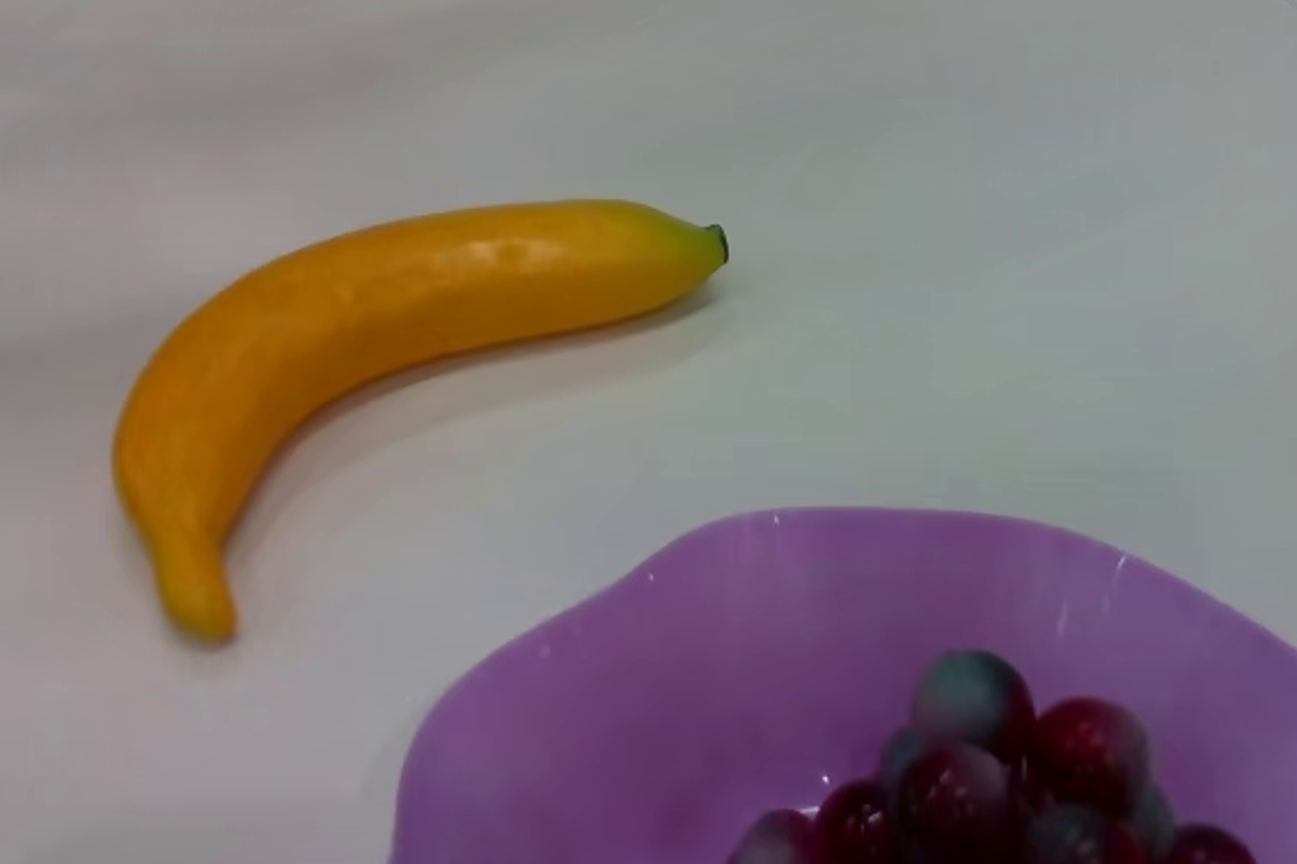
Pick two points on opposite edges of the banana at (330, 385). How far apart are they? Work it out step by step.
Physical size ≈ 15.3 cm
Edge pixels: (138, 530), (574, 202)
Apparent size = √((574 − 138)² + (530 − 202)²) = 546 px
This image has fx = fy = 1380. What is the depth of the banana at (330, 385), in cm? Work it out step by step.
Depth = focal length × physical size / apparent size = 1380 × 15.3 / 546 = 38.7 cm
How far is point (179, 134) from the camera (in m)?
0.48
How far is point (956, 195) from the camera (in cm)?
50.0
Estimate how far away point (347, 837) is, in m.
0.30
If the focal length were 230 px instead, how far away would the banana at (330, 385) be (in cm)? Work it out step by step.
Depth = focal length × physical size / apparent size = 230 × 15.3 / 546 = 6.4 cm
